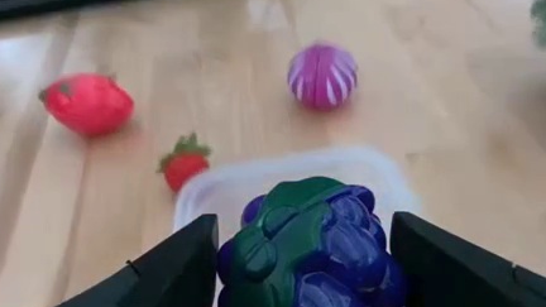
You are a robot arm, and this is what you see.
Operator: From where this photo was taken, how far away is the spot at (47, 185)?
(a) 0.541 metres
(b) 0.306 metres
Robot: (b) 0.306 metres
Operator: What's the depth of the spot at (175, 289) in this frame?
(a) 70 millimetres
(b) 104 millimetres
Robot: (a) 70 millimetres
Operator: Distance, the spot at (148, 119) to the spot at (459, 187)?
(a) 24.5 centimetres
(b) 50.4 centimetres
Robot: (a) 24.5 centimetres
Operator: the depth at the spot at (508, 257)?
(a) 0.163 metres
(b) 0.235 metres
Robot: (b) 0.235 metres
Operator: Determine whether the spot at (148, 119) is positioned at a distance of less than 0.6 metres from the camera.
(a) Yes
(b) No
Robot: (a) Yes
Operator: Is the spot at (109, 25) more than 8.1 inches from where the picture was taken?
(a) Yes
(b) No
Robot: (a) Yes
